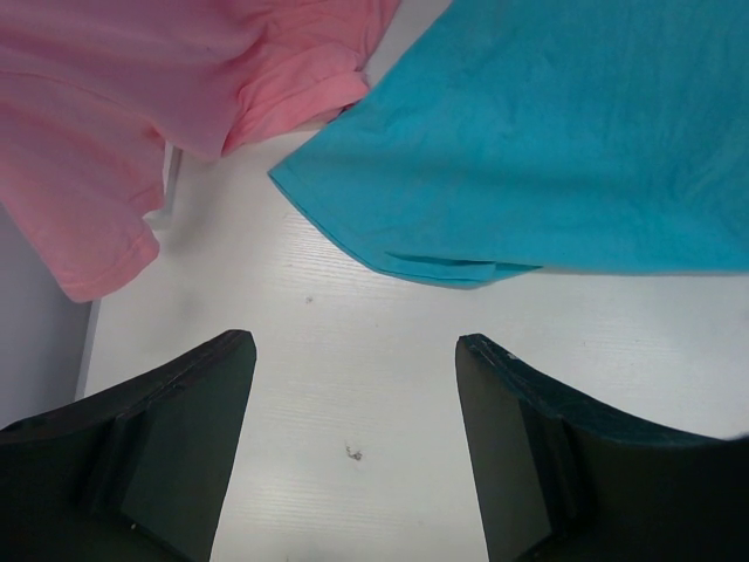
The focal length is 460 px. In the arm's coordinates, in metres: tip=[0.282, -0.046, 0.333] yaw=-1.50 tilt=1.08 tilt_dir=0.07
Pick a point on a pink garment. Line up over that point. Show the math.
Pink garment: pixel (105, 79)
Spot straight below the gripper: (361, 367)
Gap right in the image ≈ -0.168 m
Gap up in the image ≈ 0.179 m
Image right, in the arm's axes = (cos(yaw), sin(yaw)) = (cos(-1.50), sin(-1.50)) = (0.071, -0.997)
Image up, in the arm's axes = (-sin(yaw), cos(yaw)) = (0.997, 0.071)
Move = gap right × image right + gap up × image up = -0.168 × (0.071, -0.997) + 0.179 × (0.997, 0.071) = (0.167, 0.180) m
New position = tip + move = (0.282, -0.046) + (0.167, 0.180) = (0.449, 0.134) m
Distance to move = √(0.167² + 0.180²) = 0.246 m
Already lined up (within 0.02 m)? 0.246 ≥ 0.02, so no
